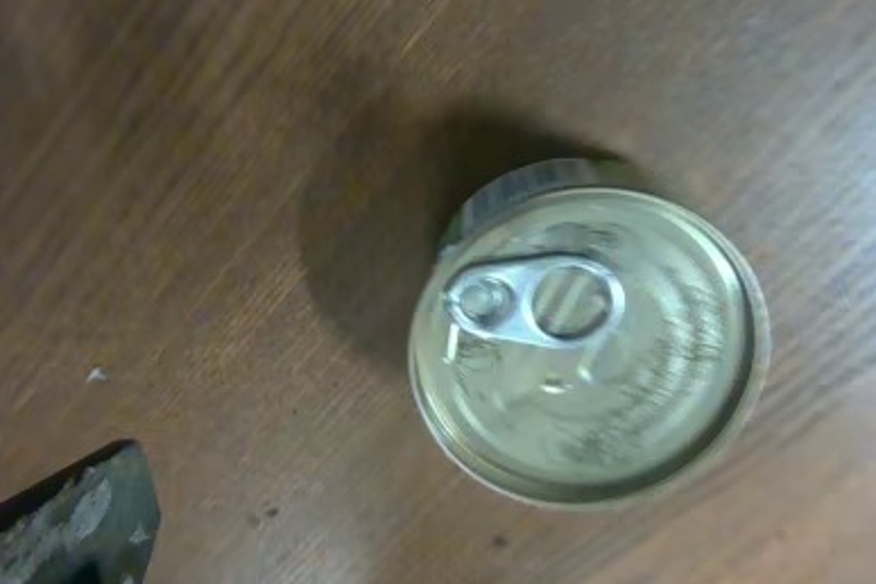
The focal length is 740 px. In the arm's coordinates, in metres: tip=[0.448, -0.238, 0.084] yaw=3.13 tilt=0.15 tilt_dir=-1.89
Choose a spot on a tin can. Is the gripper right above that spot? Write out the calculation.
Tin can: pixel (594, 340)
Spot straight below the gripper: (526, 303)
Gap right in the image ≈ 0.014 m
Gap up in the image ≈ -0.010 m
Image right, in the arm's axes = (cos(yaw), sin(yaw)) = (cos(3.13), sin(3.13)) = (-1.000, 0.012)
Image up, in the arm's axes = (-sin(yaw), cos(yaw)) = (-0.012, -1.000)
Move = gap right × image right + gap up × image up = 0.014 × (-1.000, 0.012) + (-0.010) × (-0.012, -1.000) = (-0.014, 0.010) m
Target = tip + move = (0.448, -0.238) + (-0.014, 0.010) = (0.434, -0.228) m
Distance to move = √((-0.014)² + 0.010²) = 0.017 m
Lined up (within 0.02 m)? 0.017 < 0.02, so yes
